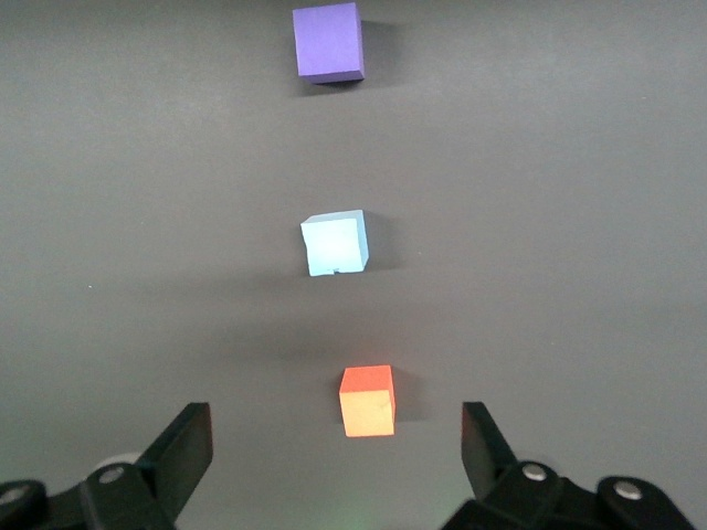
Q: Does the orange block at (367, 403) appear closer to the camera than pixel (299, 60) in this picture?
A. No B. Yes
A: A
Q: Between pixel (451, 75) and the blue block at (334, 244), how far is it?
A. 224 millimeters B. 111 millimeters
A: A
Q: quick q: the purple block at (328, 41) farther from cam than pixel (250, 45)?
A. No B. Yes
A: A
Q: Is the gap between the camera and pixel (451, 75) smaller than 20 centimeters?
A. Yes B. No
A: B
